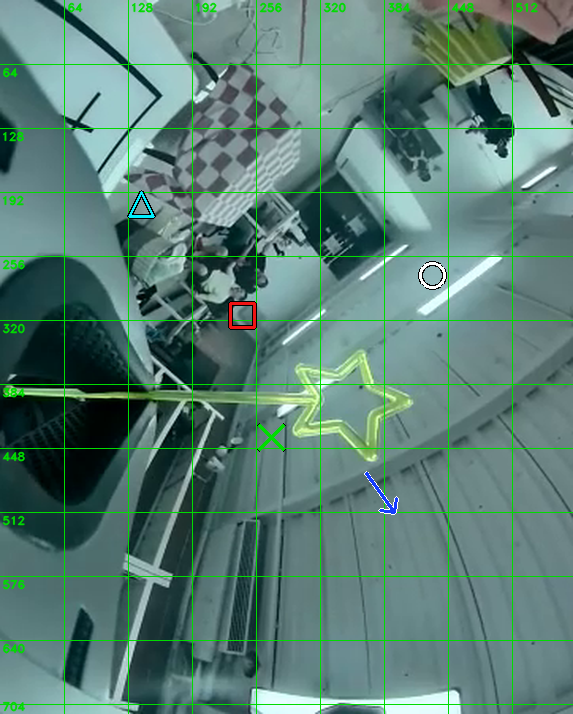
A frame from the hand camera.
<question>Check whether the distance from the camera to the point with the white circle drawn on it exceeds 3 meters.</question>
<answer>yes</answer>
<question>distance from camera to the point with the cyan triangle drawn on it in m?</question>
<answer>1.50</answer>
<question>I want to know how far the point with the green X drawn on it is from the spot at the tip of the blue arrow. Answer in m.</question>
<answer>2.33</answer>
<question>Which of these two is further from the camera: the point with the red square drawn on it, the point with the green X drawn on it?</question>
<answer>point with the red square drawn on it</answer>
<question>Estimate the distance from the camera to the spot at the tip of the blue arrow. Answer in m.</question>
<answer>1.60</answer>
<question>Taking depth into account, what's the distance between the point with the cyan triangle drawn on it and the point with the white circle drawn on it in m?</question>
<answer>4.35</answer>
